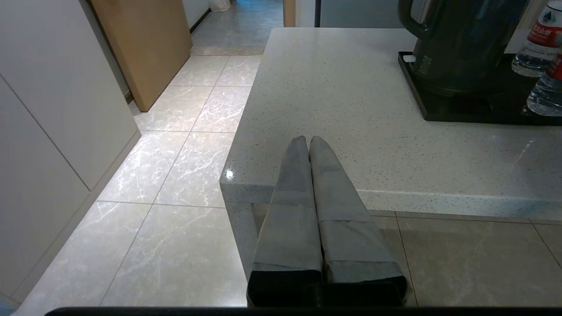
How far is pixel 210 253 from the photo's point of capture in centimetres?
109.5

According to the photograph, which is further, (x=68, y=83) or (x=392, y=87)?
(x=68, y=83)

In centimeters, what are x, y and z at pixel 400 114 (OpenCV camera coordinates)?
(20.0, -8.1, 47.2)

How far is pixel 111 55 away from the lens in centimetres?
166.9

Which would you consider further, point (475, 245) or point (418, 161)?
point (475, 245)

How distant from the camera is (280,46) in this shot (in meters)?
0.696

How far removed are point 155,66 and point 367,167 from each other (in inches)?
79.80

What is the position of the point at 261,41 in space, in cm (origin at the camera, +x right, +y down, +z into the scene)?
(-19.8, -120.8, 283.4)

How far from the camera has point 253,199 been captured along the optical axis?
375mm

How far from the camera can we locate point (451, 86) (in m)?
0.481

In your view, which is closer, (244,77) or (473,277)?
(473,277)

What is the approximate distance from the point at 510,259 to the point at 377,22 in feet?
4.703

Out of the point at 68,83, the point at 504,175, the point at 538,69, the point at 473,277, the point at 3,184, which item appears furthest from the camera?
the point at 68,83

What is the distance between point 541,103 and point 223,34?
3039mm

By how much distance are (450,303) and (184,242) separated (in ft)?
3.285

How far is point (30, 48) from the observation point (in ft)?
3.207

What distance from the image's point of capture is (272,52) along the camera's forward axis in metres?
0.671

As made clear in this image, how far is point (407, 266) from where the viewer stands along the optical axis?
3.470 ft

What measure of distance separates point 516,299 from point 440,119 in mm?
933

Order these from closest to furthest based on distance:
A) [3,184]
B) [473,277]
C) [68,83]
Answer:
[3,184] < [473,277] < [68,83]

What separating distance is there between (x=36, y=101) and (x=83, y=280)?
2.184 ft

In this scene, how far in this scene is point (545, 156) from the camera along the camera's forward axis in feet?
1.289

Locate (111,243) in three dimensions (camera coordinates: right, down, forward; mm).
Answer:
(-678, 325, 1131)
